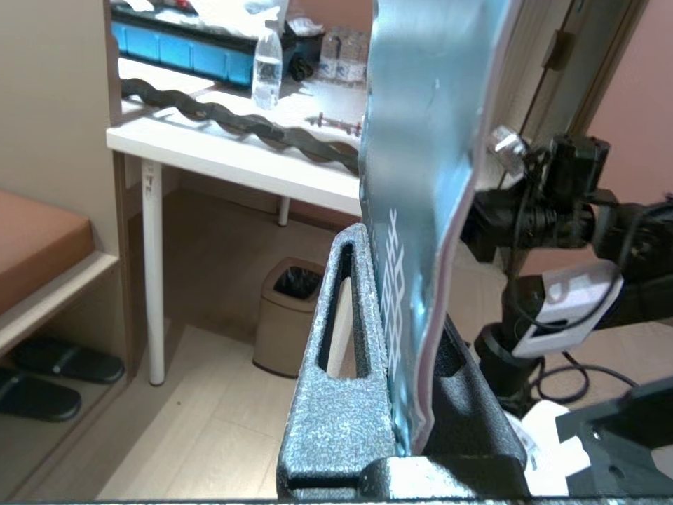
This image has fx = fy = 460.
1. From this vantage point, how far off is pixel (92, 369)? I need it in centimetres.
112.3 centimetres.
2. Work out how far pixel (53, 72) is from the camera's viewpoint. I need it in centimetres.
83.1 centimetres.
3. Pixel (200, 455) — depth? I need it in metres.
1.106 metres.
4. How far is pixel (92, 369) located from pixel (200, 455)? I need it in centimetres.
34.6 centimetres.
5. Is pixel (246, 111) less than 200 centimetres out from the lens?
Yes.
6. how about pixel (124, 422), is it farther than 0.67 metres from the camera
Yes.
